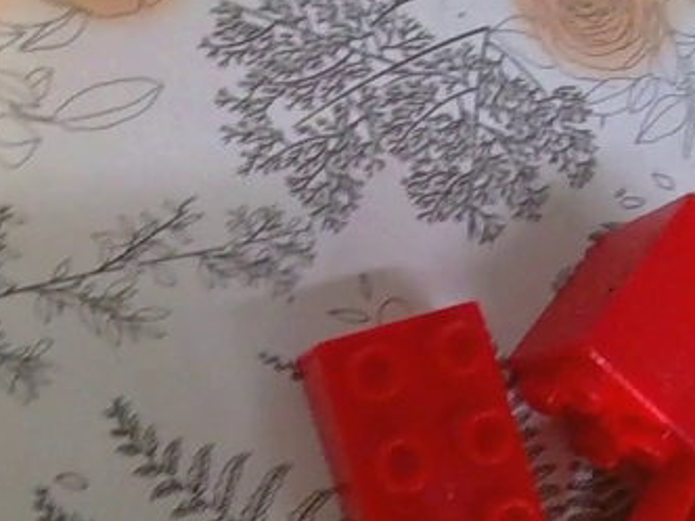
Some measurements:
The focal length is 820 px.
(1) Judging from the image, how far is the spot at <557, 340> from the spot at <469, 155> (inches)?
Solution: 1.8 inches
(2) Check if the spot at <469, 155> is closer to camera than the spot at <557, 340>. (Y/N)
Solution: N
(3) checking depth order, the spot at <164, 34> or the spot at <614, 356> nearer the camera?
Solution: the spot at <614, 356>
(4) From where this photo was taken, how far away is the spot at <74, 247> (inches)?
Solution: 5.9 inches
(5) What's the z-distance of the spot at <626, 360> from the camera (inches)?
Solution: 5.4 inches
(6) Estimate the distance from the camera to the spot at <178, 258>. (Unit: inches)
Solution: 6.1 inches
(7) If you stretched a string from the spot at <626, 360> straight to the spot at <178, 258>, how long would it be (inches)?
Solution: 3.3 inches
